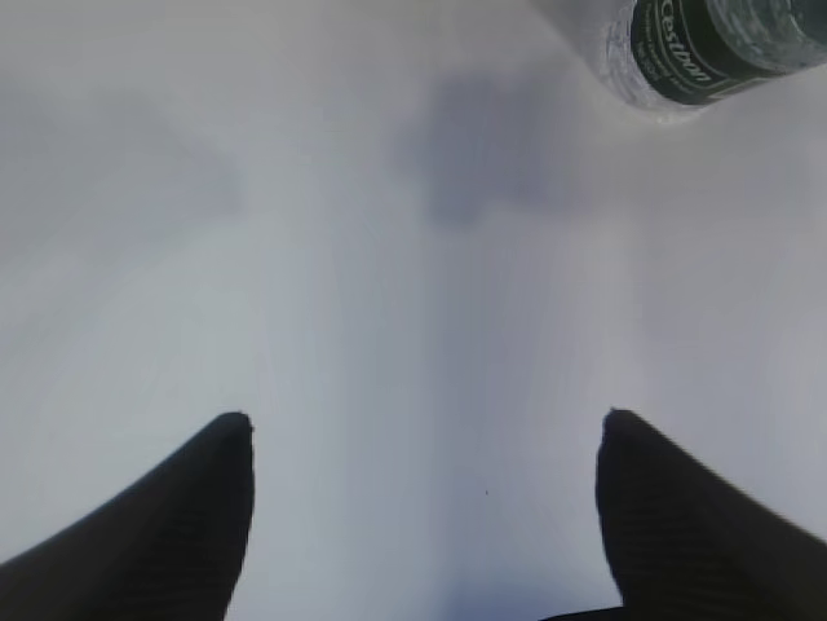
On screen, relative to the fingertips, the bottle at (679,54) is higher.
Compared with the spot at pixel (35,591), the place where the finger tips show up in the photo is higher.
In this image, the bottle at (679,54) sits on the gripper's right.
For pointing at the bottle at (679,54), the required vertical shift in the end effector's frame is up.
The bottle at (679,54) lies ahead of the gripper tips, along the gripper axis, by 6.2 in.
